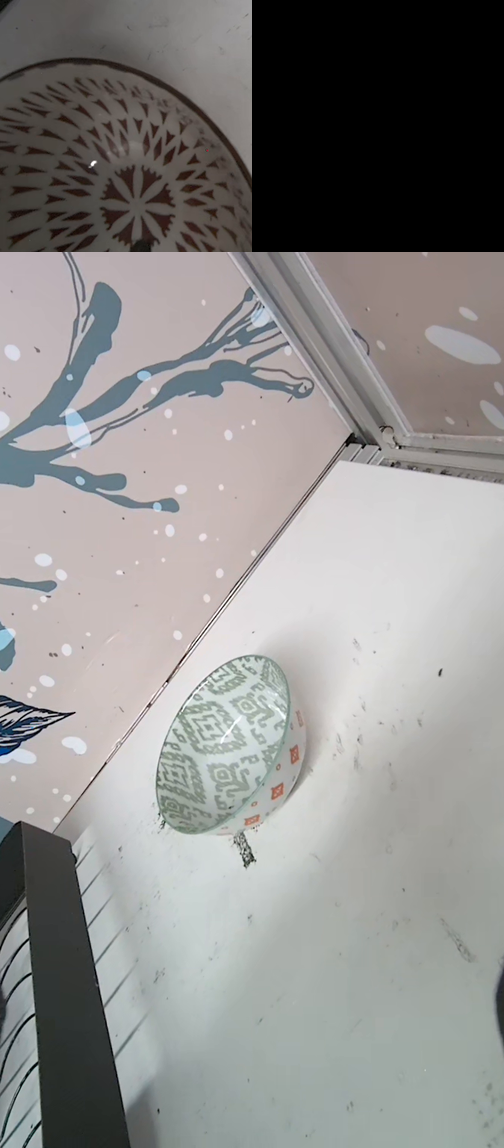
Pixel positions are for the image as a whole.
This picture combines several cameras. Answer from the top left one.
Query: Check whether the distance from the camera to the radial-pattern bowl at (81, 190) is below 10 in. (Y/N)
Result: Y
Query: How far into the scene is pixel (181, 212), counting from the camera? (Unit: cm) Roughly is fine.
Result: around 14 cm
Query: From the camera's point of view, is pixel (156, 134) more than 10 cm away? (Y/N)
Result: Y
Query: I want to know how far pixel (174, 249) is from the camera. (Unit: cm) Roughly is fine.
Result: around 14 cm
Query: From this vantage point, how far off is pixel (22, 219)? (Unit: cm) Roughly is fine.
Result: around 14 cm
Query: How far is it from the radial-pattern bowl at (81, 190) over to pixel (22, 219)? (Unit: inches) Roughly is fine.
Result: around 1 in
